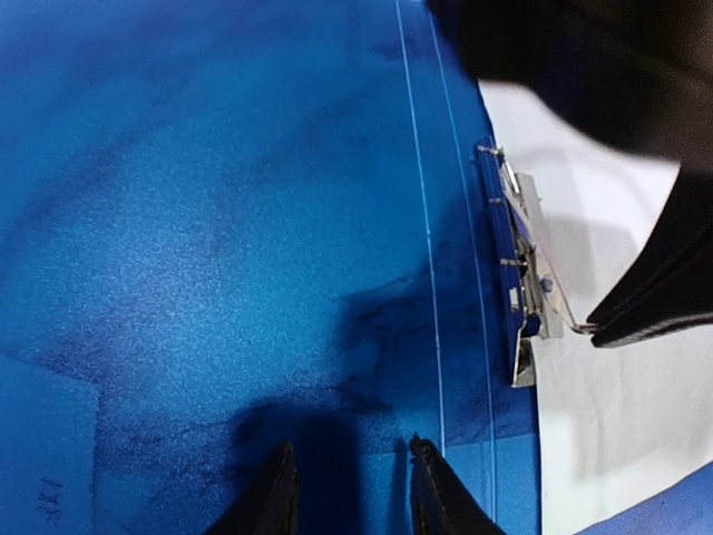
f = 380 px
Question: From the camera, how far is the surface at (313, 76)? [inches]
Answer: About 5.8 inches.

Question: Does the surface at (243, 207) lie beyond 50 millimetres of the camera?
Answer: Yes.

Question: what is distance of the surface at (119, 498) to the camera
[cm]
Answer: About 8.0 centimetres.

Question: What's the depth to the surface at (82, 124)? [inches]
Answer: About 4.6 inches.

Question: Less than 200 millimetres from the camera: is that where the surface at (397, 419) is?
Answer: Yes.

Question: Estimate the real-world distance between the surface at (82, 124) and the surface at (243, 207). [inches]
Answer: About 3.1 inches.

